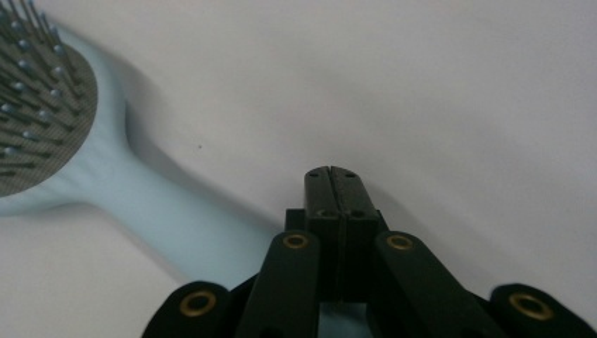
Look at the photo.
Distance from camera: which is greater, the surface at (337, 68) or the surface at (382, 235)? Answer in JSON. -> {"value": "surface at (337, 68)"}
Compared with the surface at (14, 214), is the surface at (130, 106) closer to the camera? Answer in JSON. -> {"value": false}
What's the z-distance of the surface at (144, 135) from the camera in millimeters? Answer in JSON. -> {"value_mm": 127}
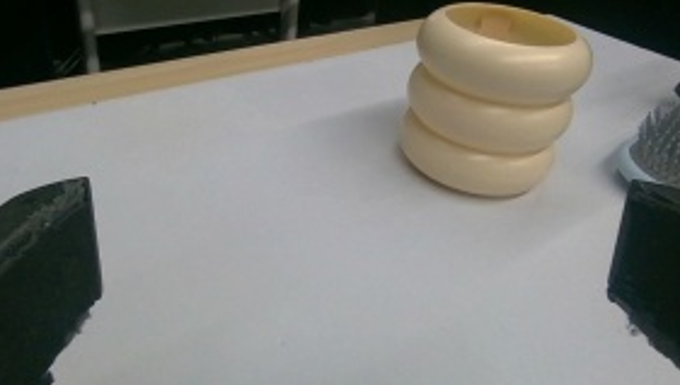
Distance from camera: which is greater, the surface at (301, 66) or the surface at (13, 175)? Answer in JSON. -> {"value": "surface at (301, 66)"}
Compared with the surface at (112, 141), is the surface at (284, 15) closer to the camera? Answer in JSON. -> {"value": false}
What's the z-distance of the surface at (480, 255) from the camera in millimeters? Answer in JSON. -> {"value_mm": 297}
